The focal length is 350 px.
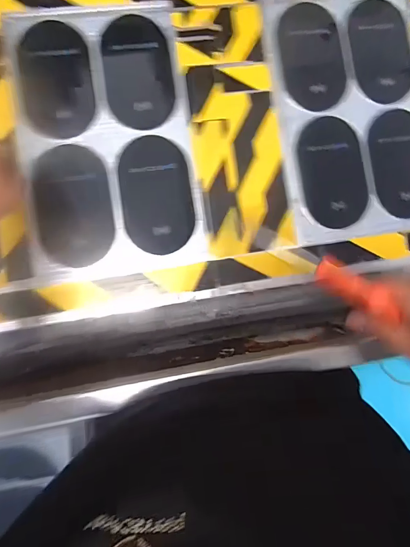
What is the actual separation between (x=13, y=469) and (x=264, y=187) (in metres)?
0.478

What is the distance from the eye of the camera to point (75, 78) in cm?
50.5

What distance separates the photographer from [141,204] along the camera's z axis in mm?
510

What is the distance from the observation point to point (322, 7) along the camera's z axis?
50.5 cm

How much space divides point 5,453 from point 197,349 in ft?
0.941

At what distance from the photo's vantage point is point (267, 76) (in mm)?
514

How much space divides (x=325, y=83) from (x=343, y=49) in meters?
0.068

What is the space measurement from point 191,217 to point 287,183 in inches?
6.17

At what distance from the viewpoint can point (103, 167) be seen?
502mm

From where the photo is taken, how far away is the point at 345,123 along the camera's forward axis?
515mm

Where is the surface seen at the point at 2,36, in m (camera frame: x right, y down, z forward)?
(-0.287, -0.337, 0.492)

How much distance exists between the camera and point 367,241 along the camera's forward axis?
1.732 ft

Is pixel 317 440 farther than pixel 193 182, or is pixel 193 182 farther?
pixel 193 182

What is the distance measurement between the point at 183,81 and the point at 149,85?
0.052 metres

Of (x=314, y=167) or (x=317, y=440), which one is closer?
(x=317, y=440)

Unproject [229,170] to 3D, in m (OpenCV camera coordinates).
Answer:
(0.038, -0.158, 0.517)

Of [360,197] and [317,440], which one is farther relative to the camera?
[360,197]

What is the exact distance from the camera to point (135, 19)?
1.679ft

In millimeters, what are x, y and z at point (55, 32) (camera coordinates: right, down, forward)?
(-217, -353, 501)

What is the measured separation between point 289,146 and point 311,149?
0.034m

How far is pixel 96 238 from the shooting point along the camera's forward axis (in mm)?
502
